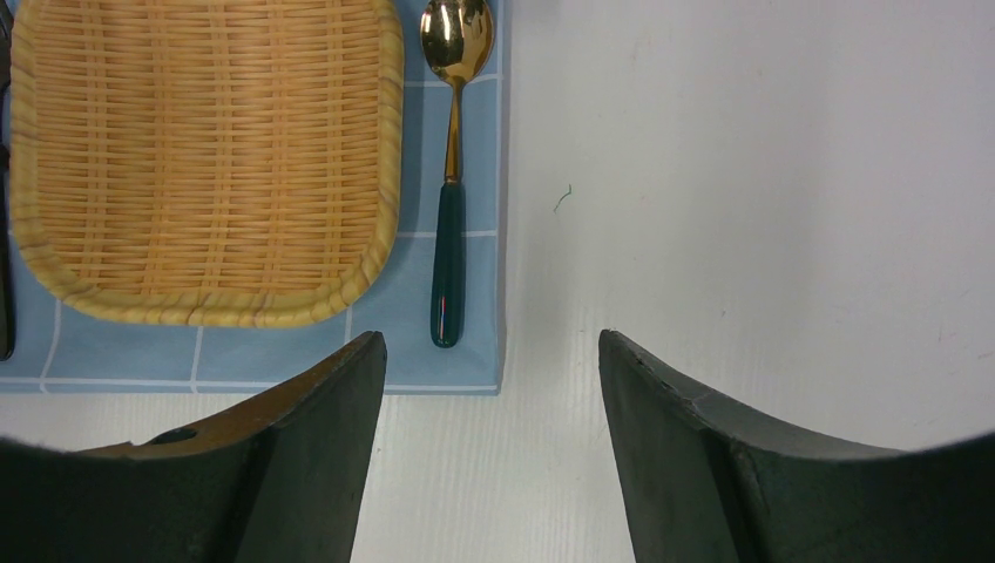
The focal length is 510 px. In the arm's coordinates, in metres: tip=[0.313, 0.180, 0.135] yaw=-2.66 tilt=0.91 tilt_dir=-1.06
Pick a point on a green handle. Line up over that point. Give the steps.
Green handle: pixel (451, 263)
Going straight down, the gripper lands at: (500, 320)
Error right in the picture ≈ -0.025 m
Error up in the picture ≈ 0.030 m
Picture right, in the arm's axes = (cos(yaw), sin(yaw)) = (cos(-2.66), sin(-2.66)) = (-0.886, -0.463)
Picture up, in the arm's axes = (-sin(yaw), cos(yaw)) = (0.463, -0.886)
Move = error right * picture right + error up * picture up = -0.025 * (-0.886, -0.463) + 0.030 * (0.463, -0.886) = (0.036, -0.015) m
Goal = tip + move = (0.313, 0.180) + (0.036, -0.015) = (0.349, 0.165) m
Distance to move = sqrt(0.036^2 + (-0.015)^2) = 0.039 m
Already lined up (within 0.02 m)? 0.039 >= 0.02, so no
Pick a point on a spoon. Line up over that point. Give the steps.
Spoon: pixel (454, 69)
Going straight down, the gripper lands at: (500, 320)
Error right in the picture ≈ -0.022 m
Error up in the picture ≈ 0.130 m
Picture right, in the arm's axes = (cos(yaw), sin(yaw)) = (cos(-2.66), sin(-2.66)) = (-0.886, -0.463)
Picture up, in the arm's axes = (-sin(yaw), cos(yaw)) = (0.463, -0.886)
Move = error right * picture right + error up * picture up = -0.022 * (-0.886, -0.463) + 0.130 * (0.463, -0.886) = (0.080, -0.105) m
Goal = tip + move = (0.313, 0.180) + (0.080, -0.105) = (0.393, 0.075) m
Distance to move = sqrt(0.080^2 + (-0.105)^2) = 0.132 m
Already lined up (within 0.02 m)? 0.132 >= 0.02, so no
